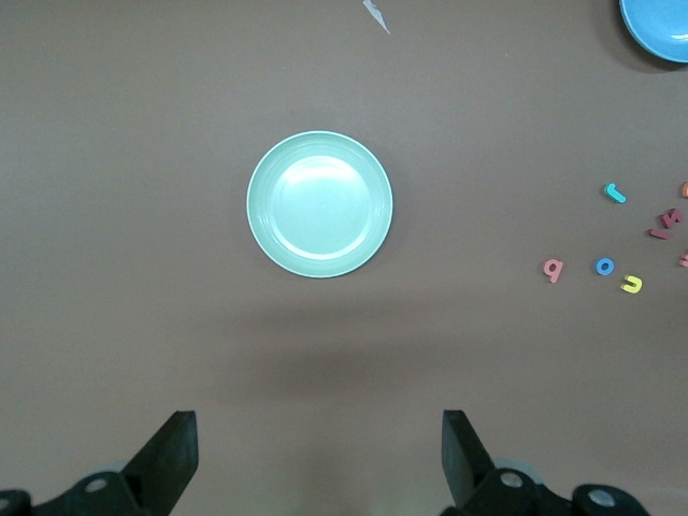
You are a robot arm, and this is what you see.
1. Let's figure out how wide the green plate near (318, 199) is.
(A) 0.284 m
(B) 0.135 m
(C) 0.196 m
(C) 0.196 m
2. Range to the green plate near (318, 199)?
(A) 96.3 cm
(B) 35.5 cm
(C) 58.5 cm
(C) 58.5 cm
